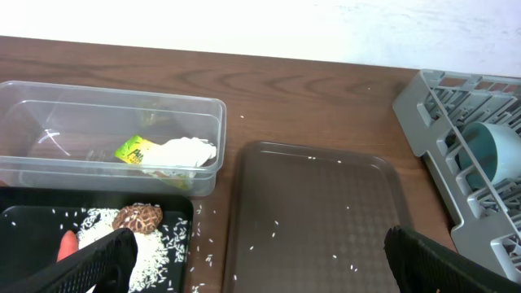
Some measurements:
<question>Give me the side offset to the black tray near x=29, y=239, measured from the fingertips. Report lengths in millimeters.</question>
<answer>304 mm left.</answer>
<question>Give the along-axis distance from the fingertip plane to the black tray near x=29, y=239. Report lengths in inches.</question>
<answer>About 7.2 in.</answer>
